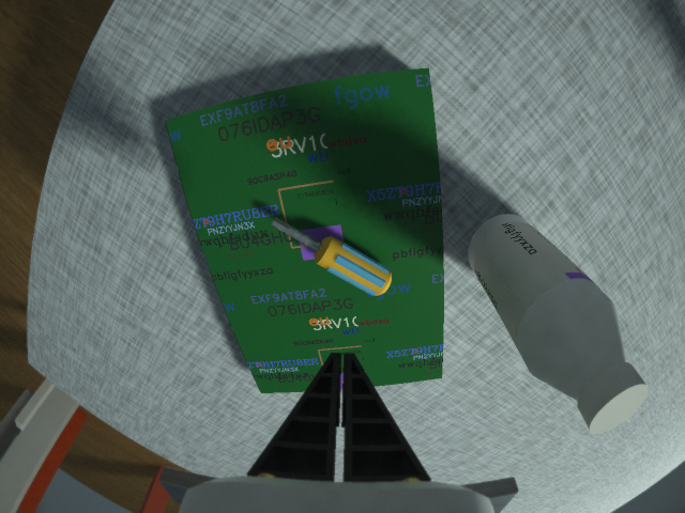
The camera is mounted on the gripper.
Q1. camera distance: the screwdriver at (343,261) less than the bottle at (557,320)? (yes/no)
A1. no

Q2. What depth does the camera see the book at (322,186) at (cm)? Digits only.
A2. 19.0

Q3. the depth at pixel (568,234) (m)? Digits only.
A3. 0.219

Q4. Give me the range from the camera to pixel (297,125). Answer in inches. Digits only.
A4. 6.9

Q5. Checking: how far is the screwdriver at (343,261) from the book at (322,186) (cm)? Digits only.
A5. 4.4

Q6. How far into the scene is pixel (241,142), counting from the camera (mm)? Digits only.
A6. 180

